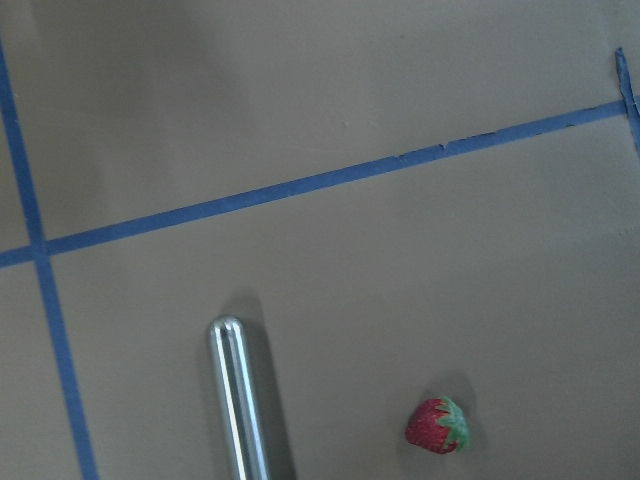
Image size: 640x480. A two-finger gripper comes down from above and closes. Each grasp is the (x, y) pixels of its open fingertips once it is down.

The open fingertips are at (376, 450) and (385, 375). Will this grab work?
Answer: No

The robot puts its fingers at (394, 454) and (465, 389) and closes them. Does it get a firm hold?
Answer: Yes

